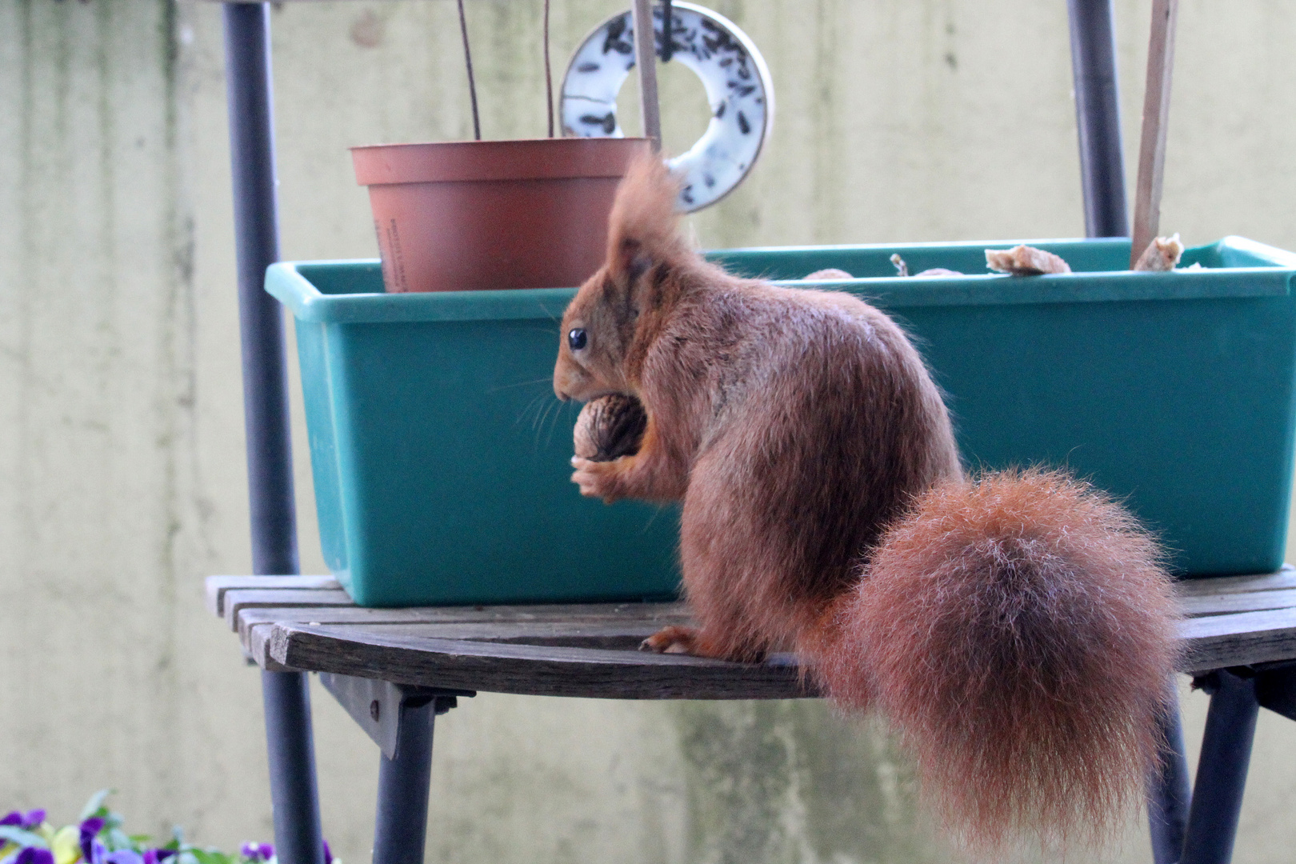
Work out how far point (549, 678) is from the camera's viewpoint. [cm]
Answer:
88.0 cm or so.
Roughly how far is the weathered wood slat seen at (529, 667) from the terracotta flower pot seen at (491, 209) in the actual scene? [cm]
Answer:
It's about 26.2 cm.
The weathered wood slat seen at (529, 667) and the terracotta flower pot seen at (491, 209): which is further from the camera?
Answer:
The terracotta flower pot is farther.
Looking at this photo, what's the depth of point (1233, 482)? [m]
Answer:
Depth: 1.070 m.
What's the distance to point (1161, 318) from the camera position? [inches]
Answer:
It's about 41.5 in away.
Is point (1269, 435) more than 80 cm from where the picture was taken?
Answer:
yes
